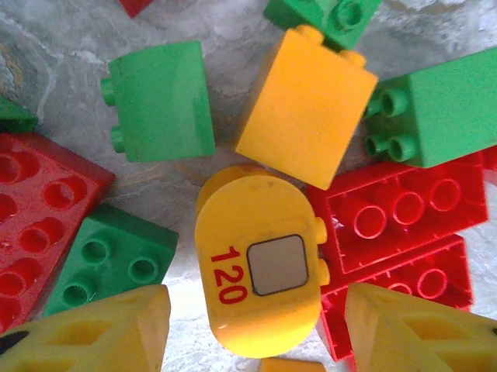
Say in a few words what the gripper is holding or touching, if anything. Nothing clearly held; the fingers look open.
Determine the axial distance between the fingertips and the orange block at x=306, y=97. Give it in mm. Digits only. 23
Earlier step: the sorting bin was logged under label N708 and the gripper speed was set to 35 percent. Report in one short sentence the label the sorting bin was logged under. The sorting bin was logged under label N708.
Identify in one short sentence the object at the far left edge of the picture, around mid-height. It is a red toy building block with round studs.
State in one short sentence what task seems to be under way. The gripper seems to be positioned to pick up a toy building block from a scattered pile.
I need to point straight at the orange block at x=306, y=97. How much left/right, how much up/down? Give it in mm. right: 14, then up: 57
